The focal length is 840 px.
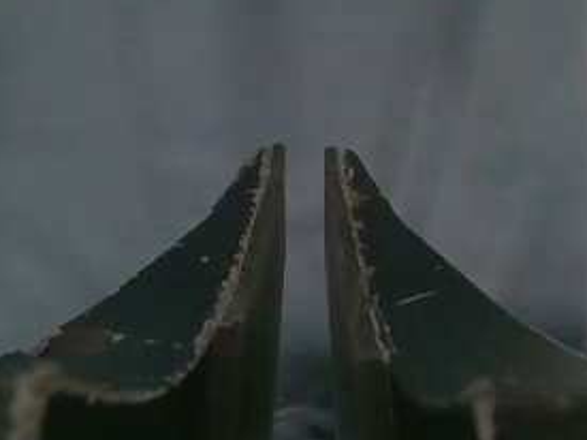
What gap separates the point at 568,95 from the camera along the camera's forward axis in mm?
246

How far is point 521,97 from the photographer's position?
24.6cm

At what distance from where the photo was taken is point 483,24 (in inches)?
9.49

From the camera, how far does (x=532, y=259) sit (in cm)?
25.2

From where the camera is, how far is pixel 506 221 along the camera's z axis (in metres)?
0.250

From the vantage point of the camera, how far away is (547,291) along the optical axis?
9.94 inches

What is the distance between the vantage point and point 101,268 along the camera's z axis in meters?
0.234
